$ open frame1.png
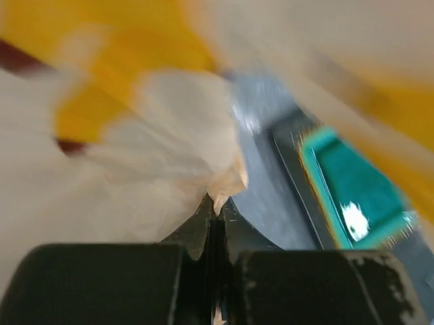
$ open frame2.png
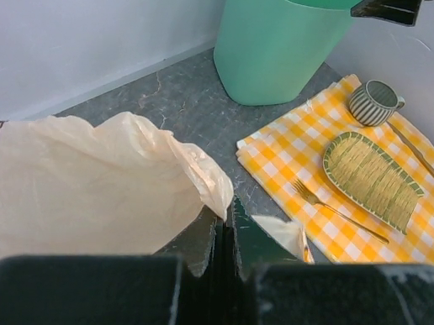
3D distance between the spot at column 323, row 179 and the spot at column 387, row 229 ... 15.6cm
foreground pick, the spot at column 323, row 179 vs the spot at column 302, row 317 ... the spot at column 302, row 317
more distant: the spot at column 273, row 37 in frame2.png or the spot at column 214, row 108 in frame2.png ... the spot at column 214, row 108 in frame2.png
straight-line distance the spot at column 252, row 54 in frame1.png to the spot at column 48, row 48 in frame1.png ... 18.9cm
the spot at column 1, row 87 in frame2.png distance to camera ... 51.2cm
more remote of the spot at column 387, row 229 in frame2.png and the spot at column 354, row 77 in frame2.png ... the spot at column 354, row 77 in frame2.png
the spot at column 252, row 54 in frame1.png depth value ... 26.8cm
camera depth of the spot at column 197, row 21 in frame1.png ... 25.4cm
